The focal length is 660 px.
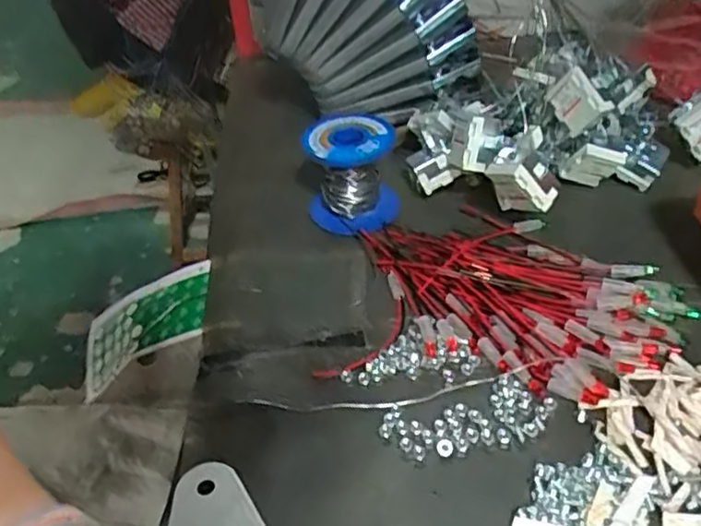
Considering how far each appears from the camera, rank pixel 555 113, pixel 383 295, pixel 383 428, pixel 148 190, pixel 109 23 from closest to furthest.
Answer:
pixel 383 428
pixel 383 295
pixel 555 113
pixel 109 23
pixel 148 190

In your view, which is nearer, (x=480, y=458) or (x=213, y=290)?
(x=480, y=458)

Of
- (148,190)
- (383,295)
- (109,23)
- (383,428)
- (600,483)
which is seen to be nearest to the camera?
(600,483)

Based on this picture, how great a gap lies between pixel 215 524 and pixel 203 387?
0.091m

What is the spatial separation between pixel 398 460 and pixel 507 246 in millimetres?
171

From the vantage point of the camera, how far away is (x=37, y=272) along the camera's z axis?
1.652 metres

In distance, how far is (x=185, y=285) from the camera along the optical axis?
0.444 meters

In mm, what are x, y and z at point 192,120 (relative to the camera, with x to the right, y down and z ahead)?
(-276, -248, 1147)

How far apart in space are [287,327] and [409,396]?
90 millimetres

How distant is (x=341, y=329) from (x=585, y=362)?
0.137 metres

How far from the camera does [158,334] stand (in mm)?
422

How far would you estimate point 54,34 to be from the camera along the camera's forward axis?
7.573 feet

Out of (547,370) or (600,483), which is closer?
(600,483)

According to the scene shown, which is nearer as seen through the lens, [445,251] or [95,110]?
[445,251]

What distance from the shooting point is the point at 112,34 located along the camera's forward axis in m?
1.067

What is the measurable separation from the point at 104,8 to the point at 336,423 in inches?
37.29

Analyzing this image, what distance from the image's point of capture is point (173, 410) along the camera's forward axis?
4.237 ft

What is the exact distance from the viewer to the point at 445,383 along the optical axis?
35.4 cm

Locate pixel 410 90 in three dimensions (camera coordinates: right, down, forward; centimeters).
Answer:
(5.1, -14.5, 55.6)

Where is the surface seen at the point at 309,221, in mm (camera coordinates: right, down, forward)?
(-29, -29, 466)

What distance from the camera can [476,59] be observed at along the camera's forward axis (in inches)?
21.20

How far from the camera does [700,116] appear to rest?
0.470 metres

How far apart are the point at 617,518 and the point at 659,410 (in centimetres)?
6.7
